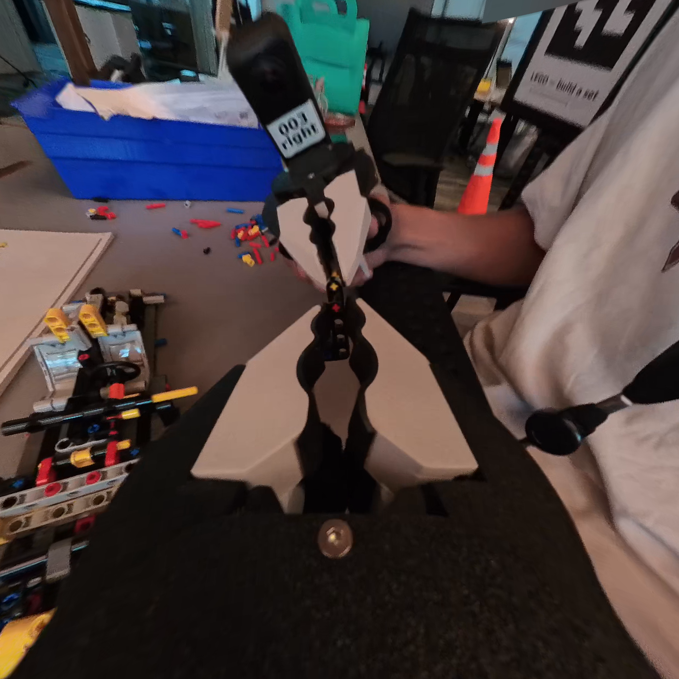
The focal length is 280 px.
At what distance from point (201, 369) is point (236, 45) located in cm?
22.0

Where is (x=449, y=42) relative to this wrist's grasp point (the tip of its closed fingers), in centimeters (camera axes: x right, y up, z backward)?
(37.1, 99.0, -81.1)

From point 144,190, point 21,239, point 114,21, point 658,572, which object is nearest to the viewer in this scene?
point 658,572

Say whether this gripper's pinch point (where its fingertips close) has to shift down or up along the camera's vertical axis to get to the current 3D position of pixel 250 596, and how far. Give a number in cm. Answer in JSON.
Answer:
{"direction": "down", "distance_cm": 5.3}

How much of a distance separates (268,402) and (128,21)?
20.097 feet

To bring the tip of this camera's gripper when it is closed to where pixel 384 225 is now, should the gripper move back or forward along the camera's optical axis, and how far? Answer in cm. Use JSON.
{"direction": "forward", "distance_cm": 6.3}

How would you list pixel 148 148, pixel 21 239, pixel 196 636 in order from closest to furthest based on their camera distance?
1. pixel 196 636
2. pixel 21 239
3. pixel 148 148

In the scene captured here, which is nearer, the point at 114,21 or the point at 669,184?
the point at 669,184

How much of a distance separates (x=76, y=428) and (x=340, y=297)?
159 mm

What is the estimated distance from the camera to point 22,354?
8.31 inches

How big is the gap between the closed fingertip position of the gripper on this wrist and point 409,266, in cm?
23.8

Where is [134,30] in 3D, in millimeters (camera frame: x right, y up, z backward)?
(-2781, 4203, -3872)

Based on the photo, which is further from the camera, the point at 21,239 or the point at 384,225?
the point at 21,239

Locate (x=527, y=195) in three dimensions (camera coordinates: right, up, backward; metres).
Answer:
(0.216, 0.166, -0.328)

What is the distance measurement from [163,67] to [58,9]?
2227 mm

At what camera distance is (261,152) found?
0.410 metres

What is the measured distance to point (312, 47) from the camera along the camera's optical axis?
0.988 m

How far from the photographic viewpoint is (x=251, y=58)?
180 millimetres

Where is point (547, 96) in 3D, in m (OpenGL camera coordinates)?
(0.388, 0.454, -0.532)

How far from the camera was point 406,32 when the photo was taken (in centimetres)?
108.7

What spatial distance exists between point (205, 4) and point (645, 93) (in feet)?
23.816

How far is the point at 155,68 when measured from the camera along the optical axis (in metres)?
4.501

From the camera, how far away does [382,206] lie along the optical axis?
0.213m

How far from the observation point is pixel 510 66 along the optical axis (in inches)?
139.70

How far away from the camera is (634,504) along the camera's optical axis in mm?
175

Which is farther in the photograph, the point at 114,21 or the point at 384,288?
the point at 114,21

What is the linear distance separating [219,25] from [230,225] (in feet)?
4.034
